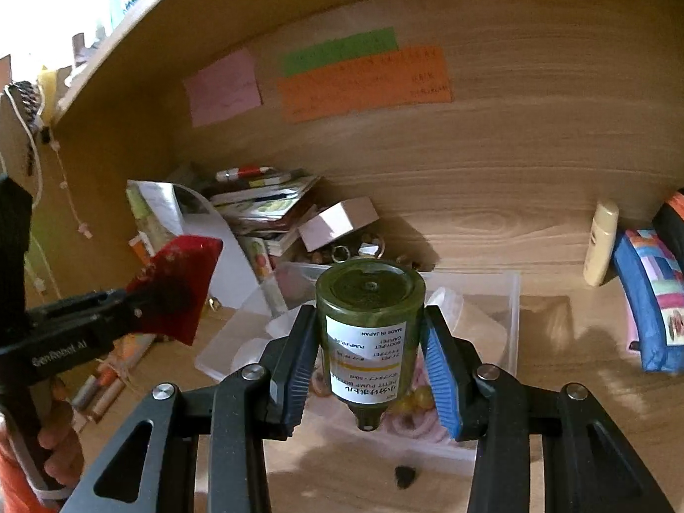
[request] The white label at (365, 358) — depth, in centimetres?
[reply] 10.1 cm.
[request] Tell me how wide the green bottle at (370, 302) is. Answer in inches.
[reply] 1.4 in.
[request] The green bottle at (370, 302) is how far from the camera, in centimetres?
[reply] 10.1 cm.
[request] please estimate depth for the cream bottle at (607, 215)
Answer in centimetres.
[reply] 24.4 cm.
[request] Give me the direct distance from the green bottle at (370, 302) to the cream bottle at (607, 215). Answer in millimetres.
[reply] 289 mm.
